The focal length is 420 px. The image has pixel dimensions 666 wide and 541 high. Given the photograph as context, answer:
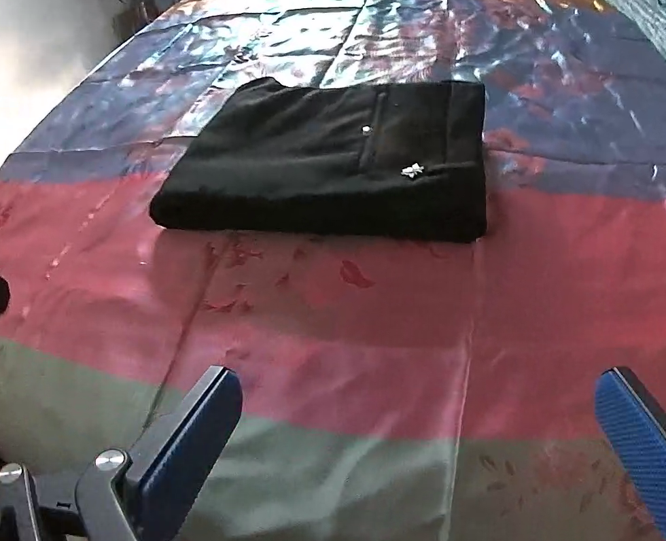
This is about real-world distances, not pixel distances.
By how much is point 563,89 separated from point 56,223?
2.299ft

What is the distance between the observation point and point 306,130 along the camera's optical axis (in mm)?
413

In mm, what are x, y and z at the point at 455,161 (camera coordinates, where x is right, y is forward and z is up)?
(101, 332, 91)

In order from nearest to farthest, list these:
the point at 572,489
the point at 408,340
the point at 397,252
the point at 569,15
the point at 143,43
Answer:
the point at 572,489
the point at 408,340
the point at 397,252
the point at 569,15
the point at 143,43

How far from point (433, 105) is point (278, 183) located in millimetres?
170

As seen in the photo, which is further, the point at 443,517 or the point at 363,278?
the point at 363,278

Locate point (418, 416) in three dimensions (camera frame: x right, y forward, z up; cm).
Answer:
(5.1, 25.0, -9.2)

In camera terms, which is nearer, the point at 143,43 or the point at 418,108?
the point at 418,108

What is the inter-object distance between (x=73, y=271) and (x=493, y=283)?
16.00 inches

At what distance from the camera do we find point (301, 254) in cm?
34.6

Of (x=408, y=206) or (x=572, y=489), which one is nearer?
(x=572, y=489)

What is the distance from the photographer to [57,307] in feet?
1.17

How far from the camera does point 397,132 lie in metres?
0.37

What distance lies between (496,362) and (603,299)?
10.6cm

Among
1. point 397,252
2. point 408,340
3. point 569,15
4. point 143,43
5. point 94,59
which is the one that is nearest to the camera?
point 408,340

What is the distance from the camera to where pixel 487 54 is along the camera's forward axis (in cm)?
56.4

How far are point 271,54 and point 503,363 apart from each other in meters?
0.61

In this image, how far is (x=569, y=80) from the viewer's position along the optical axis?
0.50 m

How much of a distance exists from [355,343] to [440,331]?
0.195 ft

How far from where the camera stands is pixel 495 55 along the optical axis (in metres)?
0.56

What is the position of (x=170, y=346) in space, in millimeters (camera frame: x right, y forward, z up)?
(-128, 309, -59)

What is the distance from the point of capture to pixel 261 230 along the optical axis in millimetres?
370

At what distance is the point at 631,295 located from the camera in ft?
0.89
